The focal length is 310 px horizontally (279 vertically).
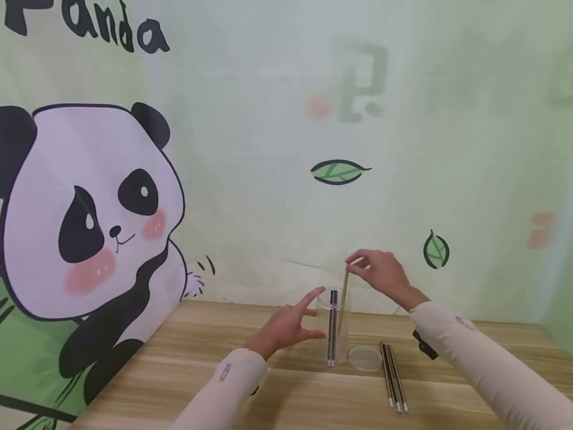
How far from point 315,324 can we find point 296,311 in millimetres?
80

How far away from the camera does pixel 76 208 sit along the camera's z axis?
496 mm

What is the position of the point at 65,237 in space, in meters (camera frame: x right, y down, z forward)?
(-0.326, 0.037, 0.478)

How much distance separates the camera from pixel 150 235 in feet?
2.442

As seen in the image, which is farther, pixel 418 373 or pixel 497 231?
pixel 497 231

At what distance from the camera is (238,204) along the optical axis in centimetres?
80.2

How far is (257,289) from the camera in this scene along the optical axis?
0.899 meters

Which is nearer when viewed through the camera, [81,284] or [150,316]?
[81,284]

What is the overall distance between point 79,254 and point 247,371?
0.329 m

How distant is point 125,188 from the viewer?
0.639 meters

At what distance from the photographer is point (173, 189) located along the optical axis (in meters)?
0.793

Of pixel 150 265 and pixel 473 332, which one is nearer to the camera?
pixel 473 332

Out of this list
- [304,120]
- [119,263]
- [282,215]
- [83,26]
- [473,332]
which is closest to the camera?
[473,332]

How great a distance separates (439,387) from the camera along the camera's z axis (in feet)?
1.982

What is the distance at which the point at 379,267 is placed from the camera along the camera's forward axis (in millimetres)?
562

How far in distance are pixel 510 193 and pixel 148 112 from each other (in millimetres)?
846

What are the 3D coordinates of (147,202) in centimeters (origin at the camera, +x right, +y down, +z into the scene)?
(-31.2, -3.1, 71.6)

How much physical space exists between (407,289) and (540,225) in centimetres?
46.1

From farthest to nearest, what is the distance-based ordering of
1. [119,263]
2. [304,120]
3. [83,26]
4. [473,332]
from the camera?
[304,120] → [119,263] → [83,26] → [473,332]

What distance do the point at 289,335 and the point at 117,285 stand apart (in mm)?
352

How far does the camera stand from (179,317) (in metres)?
0.855

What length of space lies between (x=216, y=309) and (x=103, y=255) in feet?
1.355

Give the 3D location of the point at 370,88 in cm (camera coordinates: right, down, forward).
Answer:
(18.4, -30.8, 66.6)
